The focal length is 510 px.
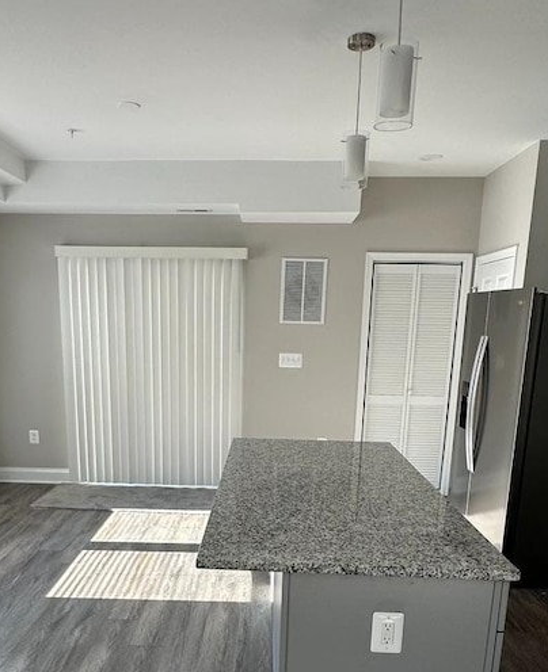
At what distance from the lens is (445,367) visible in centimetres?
463

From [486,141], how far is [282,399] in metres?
2.45

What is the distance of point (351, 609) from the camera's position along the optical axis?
137 centimetres

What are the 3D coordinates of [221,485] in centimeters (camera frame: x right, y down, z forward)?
(-22, 62, 201)

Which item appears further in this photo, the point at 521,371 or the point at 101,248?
the point at 101,248

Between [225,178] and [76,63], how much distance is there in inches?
65.4

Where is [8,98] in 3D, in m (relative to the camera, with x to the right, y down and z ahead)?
(-1.50, -1.31, 2.96)

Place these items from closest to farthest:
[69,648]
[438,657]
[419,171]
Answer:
1. [438,657]
2. [69,648]
3. [419,171]

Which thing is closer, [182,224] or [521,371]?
[521,371]

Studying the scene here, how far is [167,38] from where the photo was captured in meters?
2.37

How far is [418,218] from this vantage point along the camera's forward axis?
459cm

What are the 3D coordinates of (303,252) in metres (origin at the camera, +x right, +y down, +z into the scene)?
(0.24, -0.69, 4.62)

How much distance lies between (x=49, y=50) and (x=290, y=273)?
8.44ft

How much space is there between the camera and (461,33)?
2.38m

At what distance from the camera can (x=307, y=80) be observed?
278cm

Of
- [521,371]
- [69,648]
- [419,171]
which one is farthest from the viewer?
[419,171]

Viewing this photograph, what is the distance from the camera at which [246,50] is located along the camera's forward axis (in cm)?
248

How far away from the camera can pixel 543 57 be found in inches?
102

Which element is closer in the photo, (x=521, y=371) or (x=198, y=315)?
(x=521, y=371)

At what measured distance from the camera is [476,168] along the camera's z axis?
14.2ft

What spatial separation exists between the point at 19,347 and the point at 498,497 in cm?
417

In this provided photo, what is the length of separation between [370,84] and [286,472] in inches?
78.6

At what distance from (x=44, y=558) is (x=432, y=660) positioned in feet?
8.87
